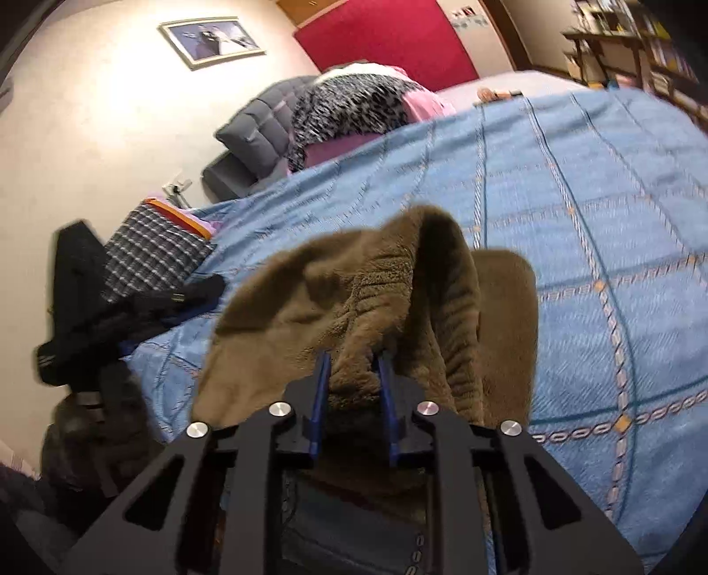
Q: whats closer to the camera the plaid cloth at pixel (150, 252) or pixel (147, 181)
Return JSON.
A: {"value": "plaid cloth at pixel (150, 252)"}
Q: whats closer to the camera pixel (320, 134) or pixel (274, 428)
Return JSON.
A: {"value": "pixel (274, 428)"}
Q: whats closer to the camera pixel (279, 68) or pixel (228, 341)
Return JSON.
A: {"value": "pixel (228, 341)"}
Q: 0.68 meters: is pixel (525, 135) farther than that from the camera? Return JSON.
A: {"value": false}
Q: Checking: how far is pixel (502, 159) from my camera right now? [meters] Return JSON.
A: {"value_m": 0.386}
